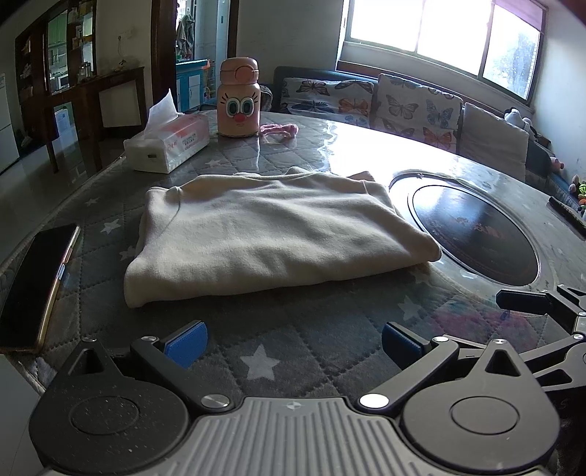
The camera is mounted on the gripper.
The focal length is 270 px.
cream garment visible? yes
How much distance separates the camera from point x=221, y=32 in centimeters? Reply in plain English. Maybe 288.6 centimeters.
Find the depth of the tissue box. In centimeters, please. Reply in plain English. I'd say 32.5 centimeters.
